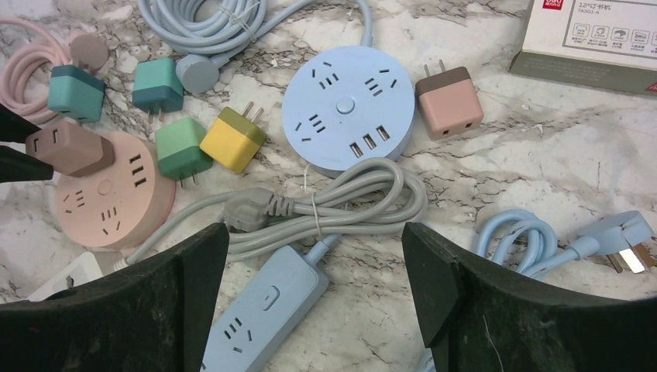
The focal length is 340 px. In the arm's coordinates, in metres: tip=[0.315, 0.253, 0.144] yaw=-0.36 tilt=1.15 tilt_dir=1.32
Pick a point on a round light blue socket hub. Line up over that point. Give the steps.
Round light blue socket hub: pixel (349, 98)
Going straight down, the gripper lands at: (356, 251)
Offset right in the picture: about 0.002 m
Offset up in the picture: about 0.116 m
Picture right, in the arm's axes = (cos(yaw), sin(yaw)) = (cos(-0.36), sin(-0.36)) = (0.936, -0.352)
Picture up, in the arm's axes = (-sin(yaw), cos(yaw)) = (0.352, 0.936)
Move = offset right * picture right + offset up * picture up = 0.002 * (0.936, -0.352) + 0.116 * (0.352, 0.936) = (0.043, 0.108) m
Target = tip + move = (0.315, 0.253) + (0.043, 0.108) = (0.358, 0.361) m
Distance to move = sqrt(0.043^2 + 0.108^2) = 0.116 m
Already lined up (within 0.02 m)? 0.116 >= 0.02, so no
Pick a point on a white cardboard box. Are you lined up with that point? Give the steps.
White cardboard box: pixel (587, 43)
Going straight down, the gripper lands at: (356, 251)
Offset right in the picture: about 0.173 m
Offset up in the picture: about 0.137 m
Picture right, in the arm's axes = (cos(yaw), sin(yaw)) = (cos(-0.36), sin(-0.36)) = (0.936, -0.352)
Picture up, in the arm's axes = (-sin(yaw), cos(yaw)) = (0.352, 0.936)
Move = offset right * picture right + offset up * picture up = 0.173 * (0.936, -0.352) + 0.137 * (0.352, 0.936) = (0.210, 0.067) m
Target = tip + move = (0.315, 0.253) + (0.210, 0.067) = (0.525, 0.320) m
Distance to move = sqrt(0.210^2 + 0.067^2) = 0.220 m
Lined up (within 0.02 m)? 0.220 >= 0.02, so no
